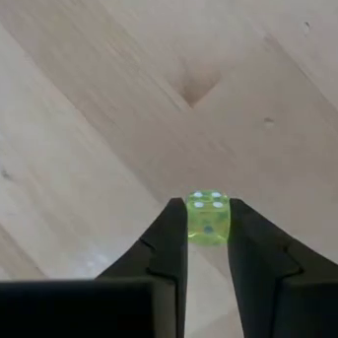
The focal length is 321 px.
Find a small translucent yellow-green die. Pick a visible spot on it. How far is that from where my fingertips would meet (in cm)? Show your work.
Where the fingertips would meet: pixel (209, 214), depth ≈ 10.9 cm
Small translucent yellow-green die: pixel (208, 218), depth ≈ 9.9 cm
Forward = object depth − fingertip depth = 9.9 − 10.9 = -1.0 cm
Right of the fingertips ≈ -0.1 cm
Down from the fingertips ≈ 0.0 cm
Straight-line distance = √(forward² + right² + down²) = √((-1.0)² + (-0.1)² + 0.0²) = 1.0 cm
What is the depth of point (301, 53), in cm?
13.5
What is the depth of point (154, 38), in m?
0.149
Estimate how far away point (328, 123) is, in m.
0.139
